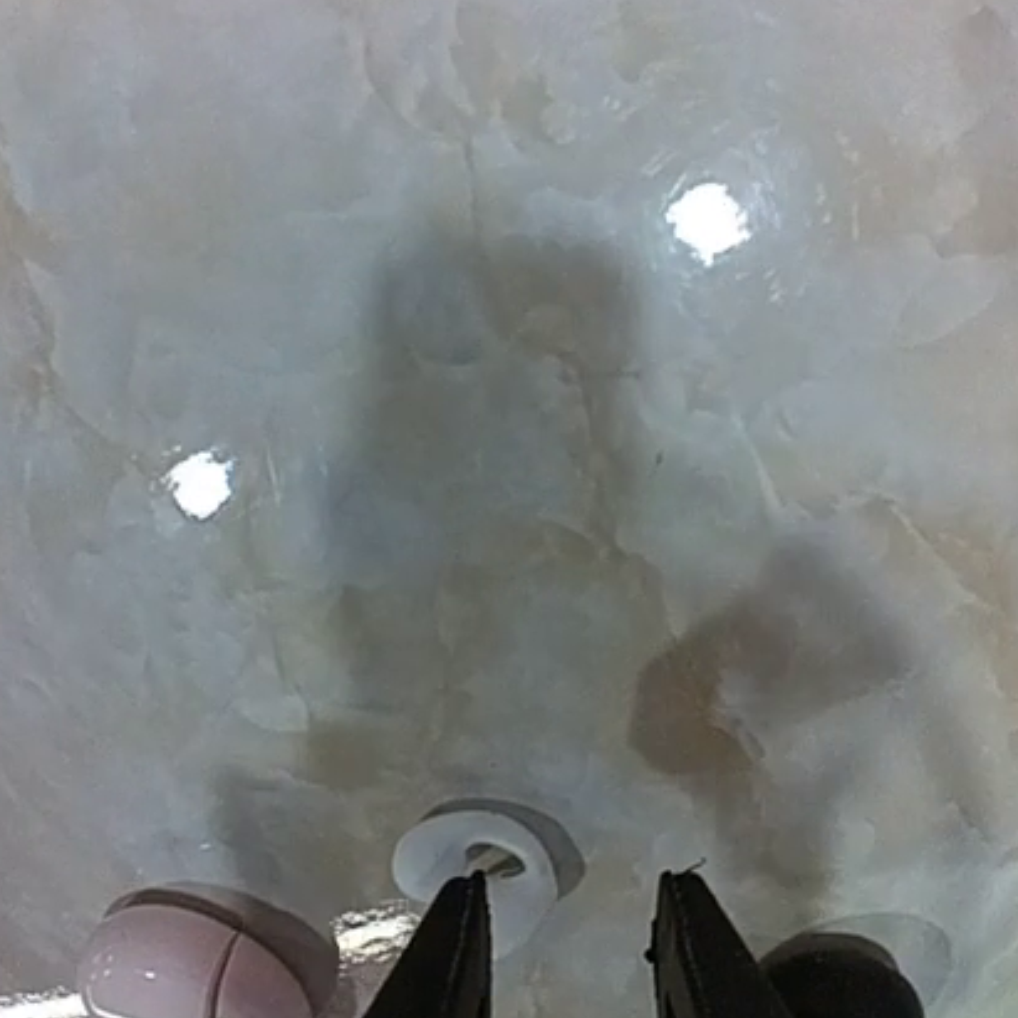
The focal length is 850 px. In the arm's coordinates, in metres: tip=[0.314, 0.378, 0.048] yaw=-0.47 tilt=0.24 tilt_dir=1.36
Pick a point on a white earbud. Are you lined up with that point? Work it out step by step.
White earbud: at (486, 848)
Where the gripper would land: (583, 758)
Error right in the image ≈ -0.017 m
Error up in the image ≈ -0.018 m
Image right, in the arm's axes = (cos(yaw), sin(yaw)) = (cos(-0.47), sin(-0.47)) = (0.892, -0.453)
Image up, in the arm's axes = (-sin(yaw), cos(yaw)) = (0.453, 0.892)
Move = error right * image right + error up * image up = -0.017 * (0.892, -0.453) + (-0.018) * (0.453, 0.892) = (-0.023, -0.008) m
Target = tip + move = (0.314, 0.378) + (-0.023, -0.008) = (0.291, 0.370) m
Length of the move = sqrt((-0.023)^2 + (-0.008)^2) = 0.024 m
Lined up (within 0.02 m)? 0.024 >= 0.02, so no
